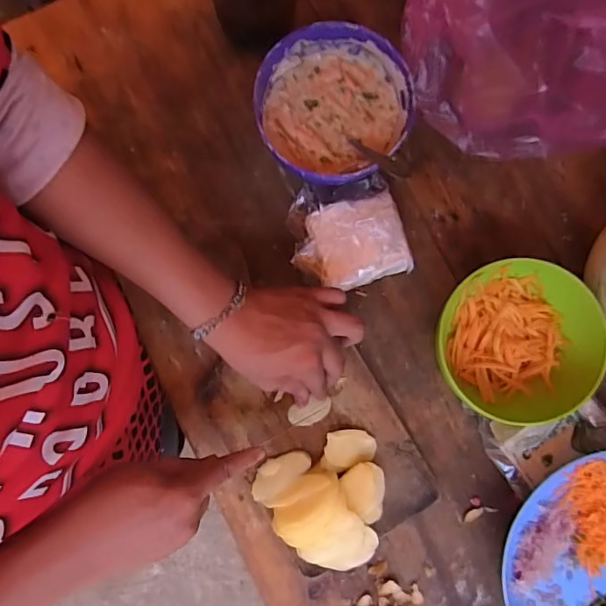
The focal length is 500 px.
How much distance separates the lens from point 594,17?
0.454 m

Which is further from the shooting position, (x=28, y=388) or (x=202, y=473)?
(x=202, y=473)

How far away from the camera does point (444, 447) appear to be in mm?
514

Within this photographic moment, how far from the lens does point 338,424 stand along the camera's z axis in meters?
0.503

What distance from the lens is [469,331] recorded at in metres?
0.520

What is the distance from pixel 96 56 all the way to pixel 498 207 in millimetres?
476

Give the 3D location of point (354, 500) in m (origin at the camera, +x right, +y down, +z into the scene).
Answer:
(0.049, 0.193, 0.467)

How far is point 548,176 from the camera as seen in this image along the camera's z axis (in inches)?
22.47

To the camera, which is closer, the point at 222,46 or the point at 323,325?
the point at 323,325

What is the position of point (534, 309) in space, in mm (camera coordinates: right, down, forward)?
(228, 10, 509)

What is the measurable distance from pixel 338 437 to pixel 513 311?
21.1cm

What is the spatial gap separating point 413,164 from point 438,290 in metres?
0.141

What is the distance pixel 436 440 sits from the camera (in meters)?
0.515

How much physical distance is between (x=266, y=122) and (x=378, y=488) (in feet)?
1.261

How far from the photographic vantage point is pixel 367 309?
0.544 meters

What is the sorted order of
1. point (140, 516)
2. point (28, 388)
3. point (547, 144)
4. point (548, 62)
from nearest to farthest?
point (28, 388) < point (140, 516) < point (548, 62) < point (547, 144)

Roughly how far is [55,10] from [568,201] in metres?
0.597

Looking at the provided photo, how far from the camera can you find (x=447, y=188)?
0.575m

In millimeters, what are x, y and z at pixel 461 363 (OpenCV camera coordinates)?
(161, 65, 514)

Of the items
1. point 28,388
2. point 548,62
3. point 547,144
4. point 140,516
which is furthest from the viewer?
point 547,144

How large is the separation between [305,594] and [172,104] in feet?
1.779

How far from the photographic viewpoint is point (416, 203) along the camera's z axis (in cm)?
57.6

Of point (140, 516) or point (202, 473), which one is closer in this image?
point (140, 516)
